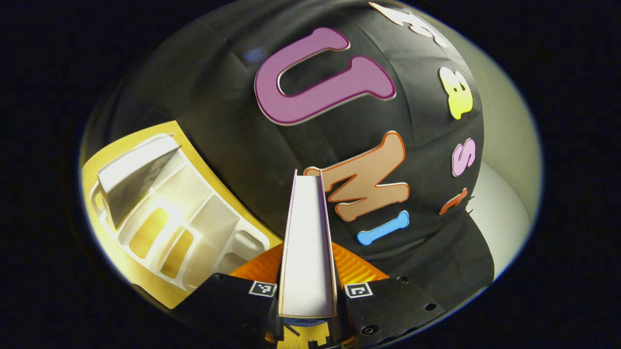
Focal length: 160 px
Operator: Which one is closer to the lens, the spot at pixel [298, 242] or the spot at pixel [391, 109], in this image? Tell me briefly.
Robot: The spot at pixel [298, 242], I think.
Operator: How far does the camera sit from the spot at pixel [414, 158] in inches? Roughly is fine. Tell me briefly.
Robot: Estimated at 17 inches.
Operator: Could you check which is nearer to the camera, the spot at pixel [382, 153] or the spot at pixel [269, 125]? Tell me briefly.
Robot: The spot at pixel [269, 125] is nearer.
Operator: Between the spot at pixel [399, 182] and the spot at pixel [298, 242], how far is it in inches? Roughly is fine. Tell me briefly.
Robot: They're about 19 inches apart.
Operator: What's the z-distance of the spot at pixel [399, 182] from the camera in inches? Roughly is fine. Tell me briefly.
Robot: Looks like 18 inches.
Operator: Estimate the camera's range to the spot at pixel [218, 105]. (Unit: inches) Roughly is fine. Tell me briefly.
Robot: The spot at pixel [218, 105] sits about 12 inches away.
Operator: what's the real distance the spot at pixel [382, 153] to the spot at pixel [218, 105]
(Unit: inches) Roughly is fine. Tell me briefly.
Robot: I get 18 inches.
